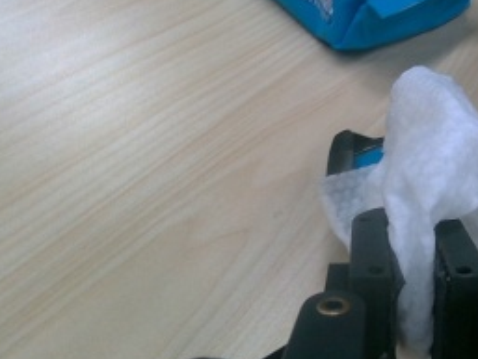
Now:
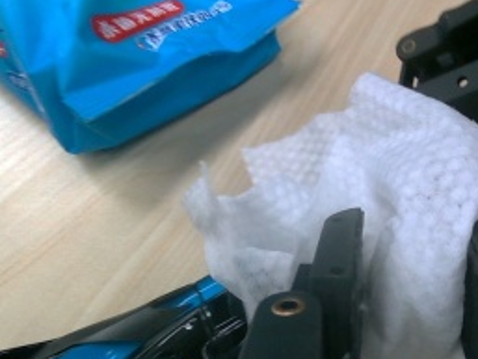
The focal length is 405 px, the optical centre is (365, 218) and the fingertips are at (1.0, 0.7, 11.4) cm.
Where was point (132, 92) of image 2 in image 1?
[408, 3]
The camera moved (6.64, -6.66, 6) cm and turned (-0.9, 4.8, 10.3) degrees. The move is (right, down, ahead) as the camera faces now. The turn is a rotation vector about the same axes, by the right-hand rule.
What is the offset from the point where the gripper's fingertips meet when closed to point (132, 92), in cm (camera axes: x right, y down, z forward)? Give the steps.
Match in image 1: (408, 3)
Lens distortion: small
Without the rotation = (408, 3) rotated by (0.9, -4.8, -10.3) degrees = (334, -6)
Parallax in x = 334 − 132 = 202 px
Pixels from centre = 334 − 365 = -31 px
Depth = (focal length × move right − pixels from centre × move ahead) ÷ parallax = (405 × 6.64 − (-31) × 6) ÷ 202 = (2689.2 − (-186)) ÷ 202 = 2875.2 ÷ 202 = 14.2 cm
Right of the camera = (x − centre x) × depth ÷ focal length = (132 − 365) × 14.2 ÷ 405 = -8.2 cm
Down from the camera = (y − centre y) × depth ÷ focal length = (92 − 218) × 14.2 ÷ 405 = -4.4 cm
From the fingertips = (right, down, depth) − fingertips = (-8.2, -4.4, 14.2) − (1.0, 0.7, 11.4) = (-9.2, -5.1, 2.8) cm
Between the fingers? no
